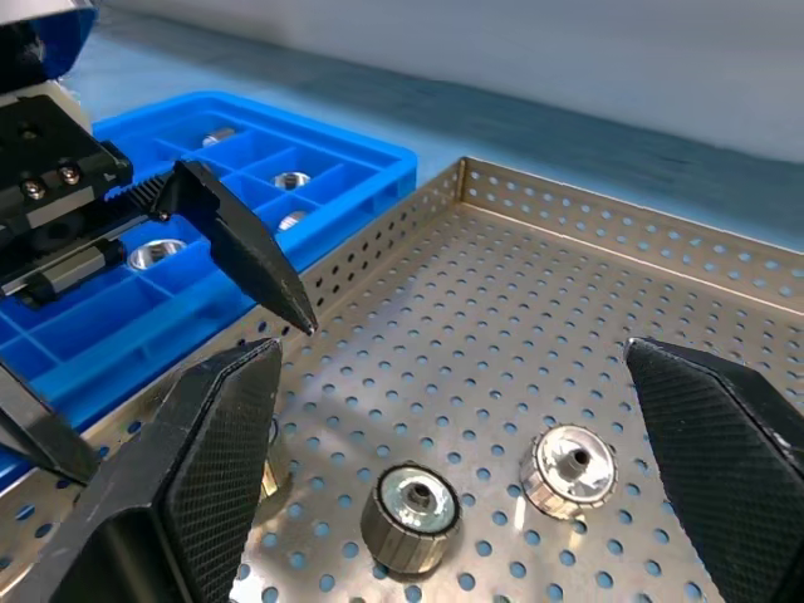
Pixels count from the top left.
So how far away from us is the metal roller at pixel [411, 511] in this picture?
About 0.181 meters.
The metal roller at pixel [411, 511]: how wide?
My estimate is 0.033 meters.
